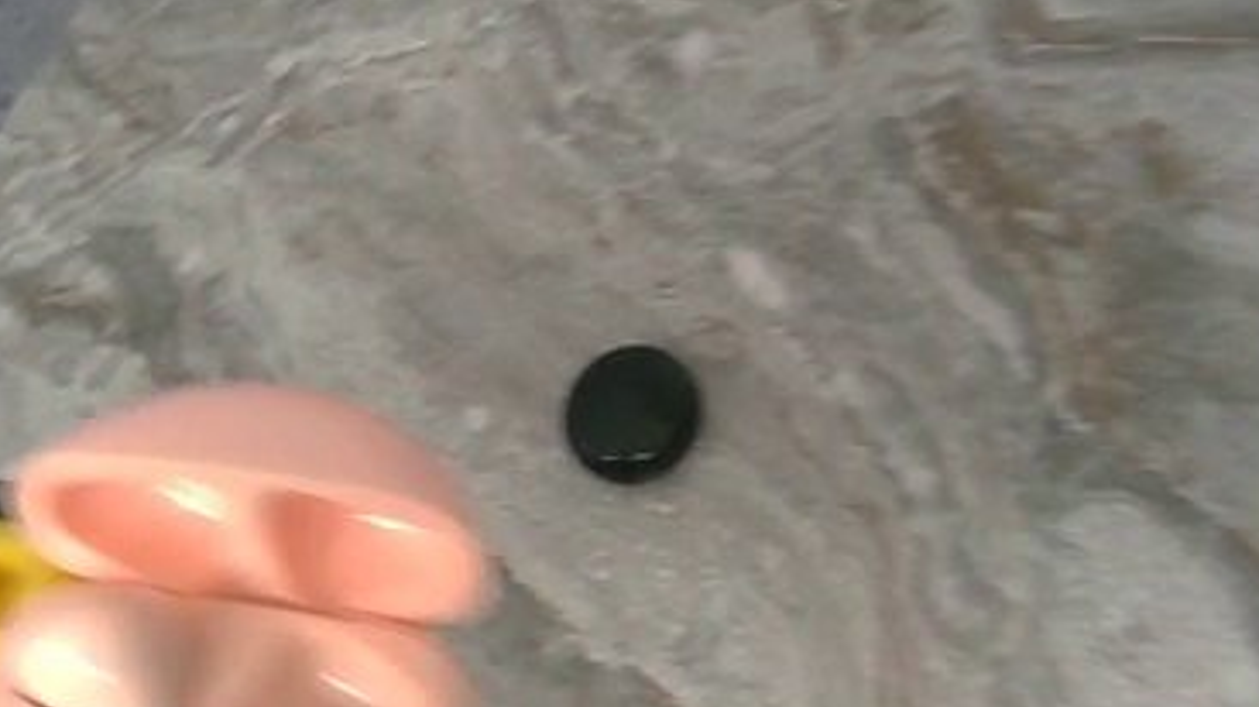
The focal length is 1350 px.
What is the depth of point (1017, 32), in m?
0.474
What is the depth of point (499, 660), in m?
0.448
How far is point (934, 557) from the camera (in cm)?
40.5
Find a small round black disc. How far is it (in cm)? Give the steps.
Location: (639, 399)
Edges: (584, 465), (681, 367)
Size in the image = sqrt((681 - 584)^2 + (465 - 367)^2) = 138 px
Actual size ≈ 4.6 cm
Depth = focal length * actual size / size in the image = 1350 * 4.6 / 138 = 45.0 cm
